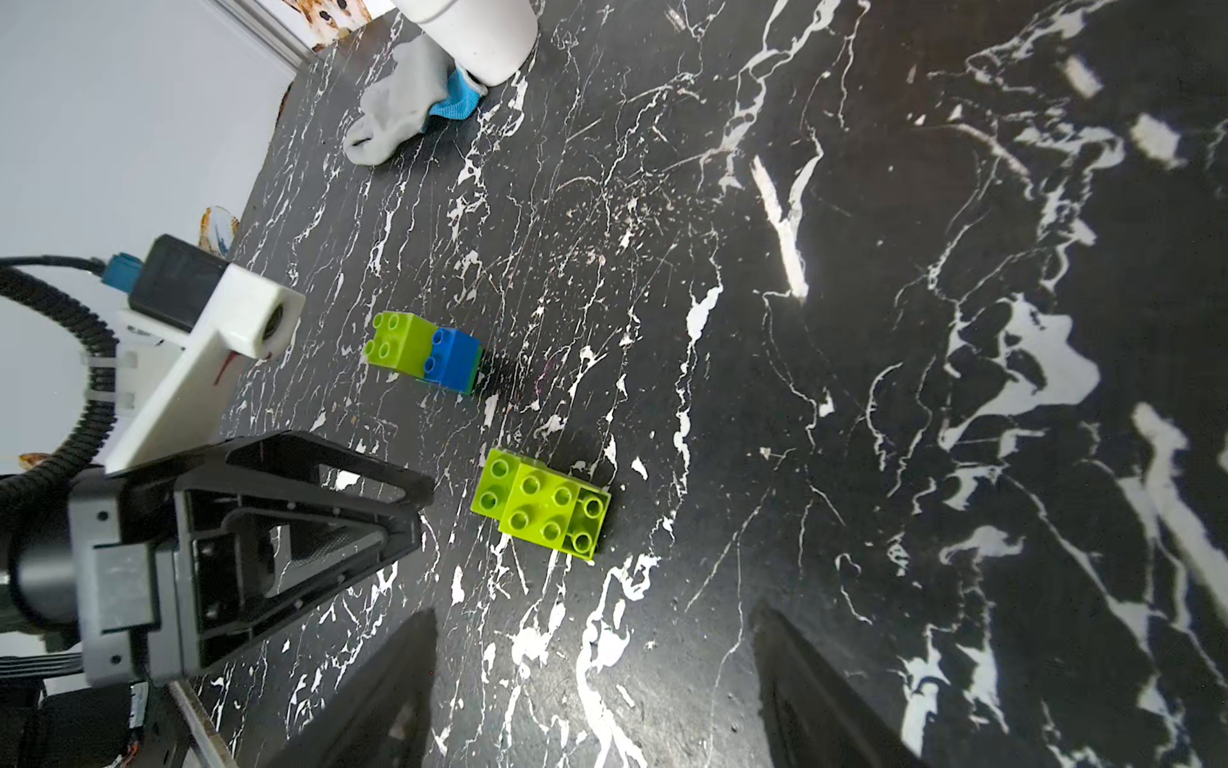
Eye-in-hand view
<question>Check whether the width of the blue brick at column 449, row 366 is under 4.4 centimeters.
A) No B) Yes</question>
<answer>B) Yes</answer>
